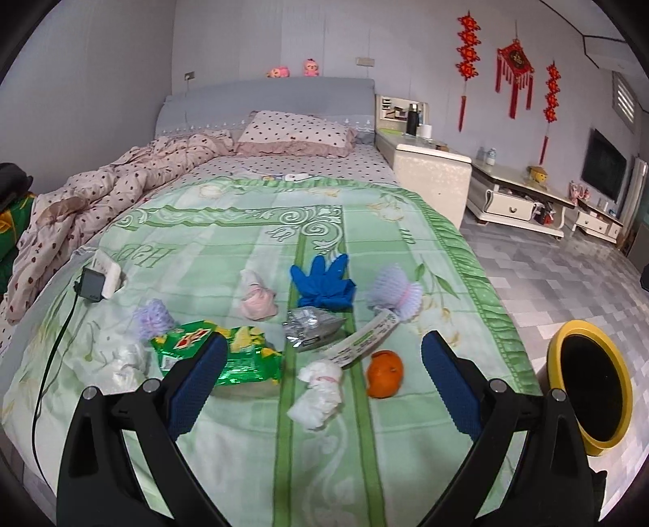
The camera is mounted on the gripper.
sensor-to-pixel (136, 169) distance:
91.1 centimetres
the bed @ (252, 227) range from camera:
58.0 centimetres
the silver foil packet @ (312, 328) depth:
31.4 centimetres
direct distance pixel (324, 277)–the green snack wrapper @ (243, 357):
20.6 centimetres
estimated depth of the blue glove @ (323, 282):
39.2 centimetres
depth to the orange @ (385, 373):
24.9 centimetres
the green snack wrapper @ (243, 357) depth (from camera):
23.6 centimetres
